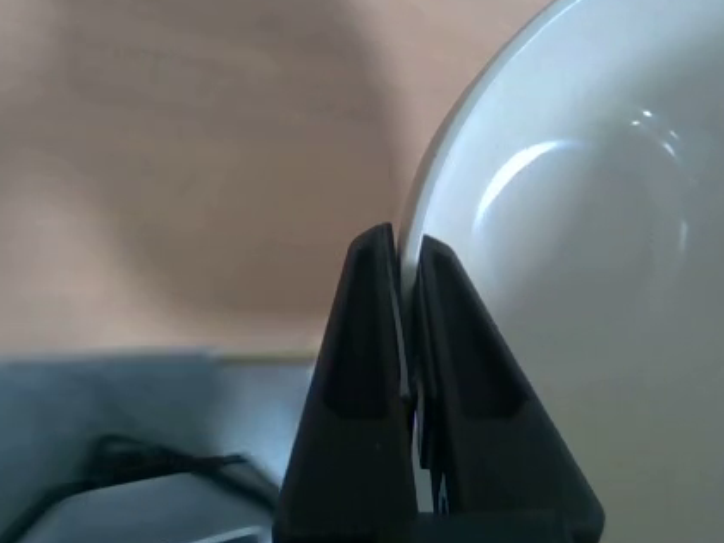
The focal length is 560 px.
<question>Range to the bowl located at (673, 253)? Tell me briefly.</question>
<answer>Roughly 17.0 cm from the viewpoint.</answer>
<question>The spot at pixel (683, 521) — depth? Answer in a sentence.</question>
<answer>It's roughly 14.3 cm from the lens.</answer>
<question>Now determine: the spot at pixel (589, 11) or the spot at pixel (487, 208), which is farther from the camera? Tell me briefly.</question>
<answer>Probably the spot at pixel (487, 208).</answer>
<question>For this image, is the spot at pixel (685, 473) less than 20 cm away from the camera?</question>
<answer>Yes.</answer>
